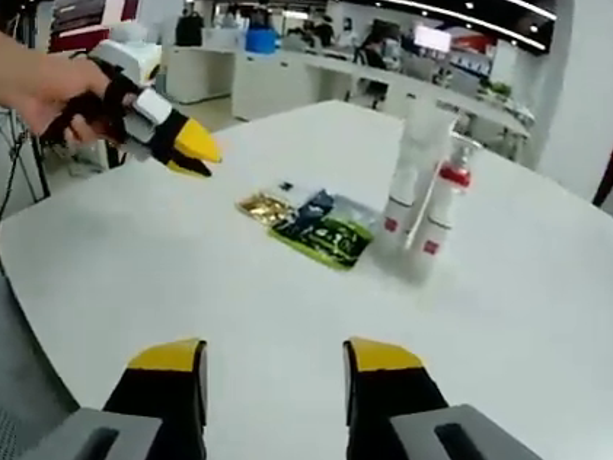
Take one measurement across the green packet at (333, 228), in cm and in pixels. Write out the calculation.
Actual size ≈ 11.0 cm
Endpoints: (295, 210), (366, 245)
Size in the image = √((366 - 295)² + (245 - 210)²) = 79 px
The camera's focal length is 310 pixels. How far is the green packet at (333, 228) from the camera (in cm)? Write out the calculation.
Depth = focal length · actual size / size in the image = 310 · 11.0 / 79 = 43.2 cm
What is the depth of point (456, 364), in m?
0.236
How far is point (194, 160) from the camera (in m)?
0.298
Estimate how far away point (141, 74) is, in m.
0.257
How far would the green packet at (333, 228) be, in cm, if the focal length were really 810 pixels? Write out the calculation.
Depth = focal length · actual size / size in the image = 810 · 11.0 / 79 = 112.8 cm
